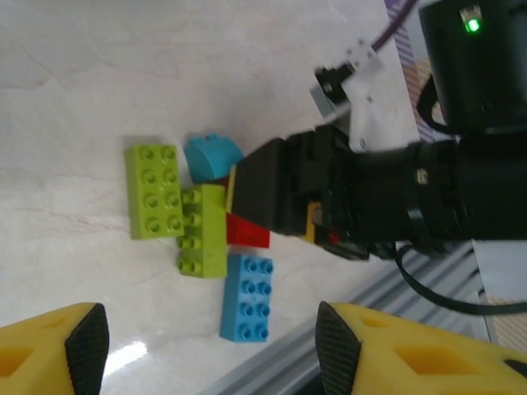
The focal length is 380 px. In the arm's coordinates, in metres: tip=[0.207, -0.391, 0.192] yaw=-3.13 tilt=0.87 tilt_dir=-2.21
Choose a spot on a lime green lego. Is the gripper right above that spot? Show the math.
Lime green lego: pixel (154, 201)
Where the gripper would land: (44, 284)
Gap right in the picture ≈ 0.061 m
Gap up in the picture ≈ 0.052 m
Picture right, in the arm's axes = (cos(yaw), sin(yaw)) = (cos(-3.13), sin(-3.13)) = (-1.000, -0.012)
Picture up, in the arm's axes = (-sin(yaw), cos(yaw)) = (0.012, -1.000)
Move = gap right × picture right + gap up × picture up = 0.061 × (-1.000, -0.012) + 0.052 × (0.012, -1.000) = (-0.060, -0.053) m
New position = tip + move = (0.207, -0.391) + (-0.060, -0.053) = (0.147, -0.444) m
Length of the move = √((-0.060)² + (-0.053)²) = 0.080 m
Lined up (within 0.02 m)? 0.080 ≥ 0.02, so no
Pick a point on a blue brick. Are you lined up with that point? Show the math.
Blue brick: pixel (246, 313)
Where the gripper would land: (44, 284)
Gap right in the picture ≈ 0.137 m
Gap up in the picture ≈ -0.026 m
Picture right, in the arm's axes = (cos(yaw), sin(yaw)) = (cos(-3.13), sin(-3.13)) = (-1.000, -0.012)
Picture up, in the arm's axes = (-sin(yaw), cos(yaw)) = (0.012, -1.000)
Move = gap right × picture right + gap up × picture up = 0.137 × (-1.000, -0.012) + (-0.026) × (0.012, -1.000) = (-0.137, 0.024) m
New position = tip + move = (0.207, -0.391) + (-0.137, 0.024) = (0.070, -0.367) m
Length of the move = √((-0.137)² + 0.024²) = 0.139 m
Lined up (within 0.02 m)? 0.139 ≥ 0.02, so no
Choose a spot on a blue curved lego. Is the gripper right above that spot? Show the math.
Blue curved lego: pixel (213, 153)
Where the gripper would land: (44, 284)
Gap right in the picture ≈ 0.101 m
Gap up in the picture ≈ 0.089 m
Picture right, in the arm's axes = (cos(yaw), sin(yaw)) = (cos(-3.13), sin(-3.13)) = (-1.000, -0.012)
Picture up, in the arm's axes = (-sin(yaw), cos(yaw)) = (0.012, -1.000)
Move = gap right × picture right + gap up × picture up = 0.101 × (-1.000, -0.012) + 0.089 × (0.012, -1.000) = (-0.100, -0.090) m
New position = tip + move = (0.207, -0.391) + (-0.100, -0.090) = (0.107, -0.481) m
Length of the move = √((-0.100)² + (-0.090)²) = 0.135 m
Lined up (within 0.02 m)? 0.135 ≥ 0.02, so no
